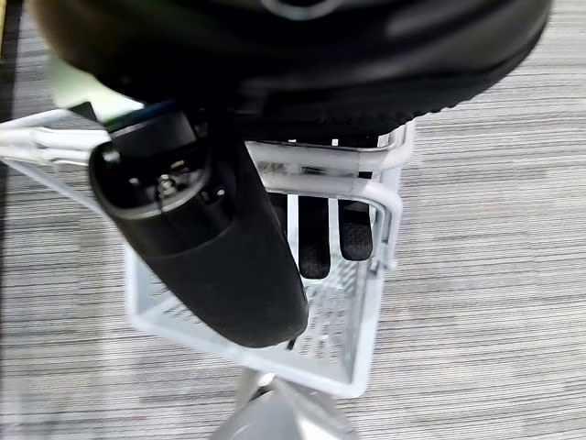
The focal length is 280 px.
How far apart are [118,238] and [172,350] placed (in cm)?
26.0

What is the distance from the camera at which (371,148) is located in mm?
103

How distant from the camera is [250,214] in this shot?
0.178 ft

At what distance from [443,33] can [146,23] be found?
4.3 cm

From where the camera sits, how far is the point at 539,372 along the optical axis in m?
0.545

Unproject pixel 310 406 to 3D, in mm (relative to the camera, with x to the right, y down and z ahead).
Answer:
(17, 156, 243)

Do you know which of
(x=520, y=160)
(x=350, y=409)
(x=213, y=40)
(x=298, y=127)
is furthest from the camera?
(x=520, y=160)

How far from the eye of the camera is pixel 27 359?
1.818 ft

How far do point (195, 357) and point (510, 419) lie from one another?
63.2 centimetres

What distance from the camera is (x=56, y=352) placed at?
557mm

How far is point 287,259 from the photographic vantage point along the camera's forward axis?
0.221 ft

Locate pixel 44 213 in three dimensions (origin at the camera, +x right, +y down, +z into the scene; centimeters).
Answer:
(-53.2, -3.3, 59.5)

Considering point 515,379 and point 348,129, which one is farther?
point 515,379

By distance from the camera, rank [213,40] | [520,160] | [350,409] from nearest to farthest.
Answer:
1. [213,40]
2. [350,409]
3. [520,160]

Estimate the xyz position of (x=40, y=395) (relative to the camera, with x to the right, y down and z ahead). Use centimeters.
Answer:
(-50.2, 33.4, 54.5)

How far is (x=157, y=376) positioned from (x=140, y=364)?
41mm

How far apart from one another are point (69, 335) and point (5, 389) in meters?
0.168

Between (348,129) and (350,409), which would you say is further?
(350,409)

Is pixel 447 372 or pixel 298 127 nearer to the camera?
pixel 298 127

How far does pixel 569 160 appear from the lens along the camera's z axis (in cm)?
60.6

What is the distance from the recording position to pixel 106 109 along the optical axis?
0.160ft

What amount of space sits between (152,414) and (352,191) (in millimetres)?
648

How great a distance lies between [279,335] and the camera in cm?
7.9
